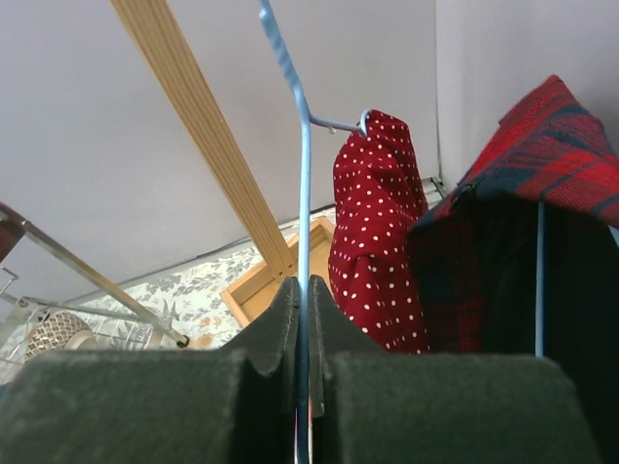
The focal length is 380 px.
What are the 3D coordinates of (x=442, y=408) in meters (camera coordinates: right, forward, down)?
(0.011, 0.031, 0.014)

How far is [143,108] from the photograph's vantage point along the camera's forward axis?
600mm

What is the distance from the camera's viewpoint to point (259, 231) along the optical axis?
60.6 centimetres

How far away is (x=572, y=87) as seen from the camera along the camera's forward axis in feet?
1.05

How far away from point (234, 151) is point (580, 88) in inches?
14.63

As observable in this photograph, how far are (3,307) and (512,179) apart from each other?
106.5 centimetres

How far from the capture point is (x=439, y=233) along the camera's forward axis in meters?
0.27

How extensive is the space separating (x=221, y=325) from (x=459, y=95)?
0.55m

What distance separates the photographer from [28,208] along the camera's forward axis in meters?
0.70

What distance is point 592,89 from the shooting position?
0.30 metres

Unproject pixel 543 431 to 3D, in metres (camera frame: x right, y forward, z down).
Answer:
(0.019, 0.030, 0.016)

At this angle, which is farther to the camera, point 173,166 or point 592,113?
point 173,166

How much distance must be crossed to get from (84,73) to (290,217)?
0.45 meters

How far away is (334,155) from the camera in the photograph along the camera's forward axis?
2.395 feet

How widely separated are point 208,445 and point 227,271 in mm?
760

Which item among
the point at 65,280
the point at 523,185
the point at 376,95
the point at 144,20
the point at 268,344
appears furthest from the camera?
the point at 65,280

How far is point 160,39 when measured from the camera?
0.38m

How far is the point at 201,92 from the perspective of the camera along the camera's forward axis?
43.4 centimetres

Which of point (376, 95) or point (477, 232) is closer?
point (477, 232)

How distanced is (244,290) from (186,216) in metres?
0.21

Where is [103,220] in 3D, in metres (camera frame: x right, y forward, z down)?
(-0.403, 0.747, -0.023)

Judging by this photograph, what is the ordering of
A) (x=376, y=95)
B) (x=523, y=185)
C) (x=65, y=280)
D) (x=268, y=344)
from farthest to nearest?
(x=65, y=280)
(x=376, y=95)
(x=523, y=185)
(x=268, y=344)

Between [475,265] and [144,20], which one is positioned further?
[144,20]
